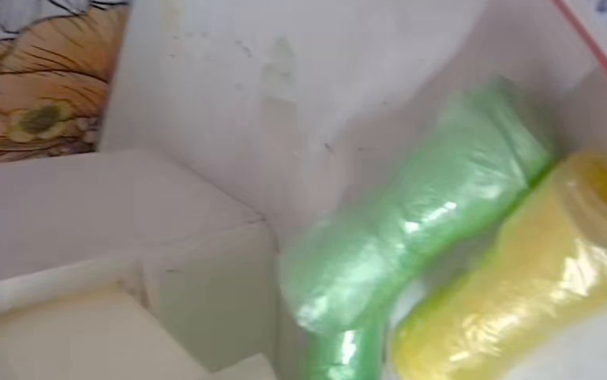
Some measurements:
Question: How far does pixel column 417, row 213 lie from the point of view of this shot?
Answer: 179 millimetres.

Question: I'm checking: pixel column 272, row 60 further than 150 millimetres from the camera? (Y/N)
Answer: Y.

Question: Not the pixel distance, the real one: how far is pixel column 272, row 60 from pixel column 462, row 258?
Answer: 163 millimetres.

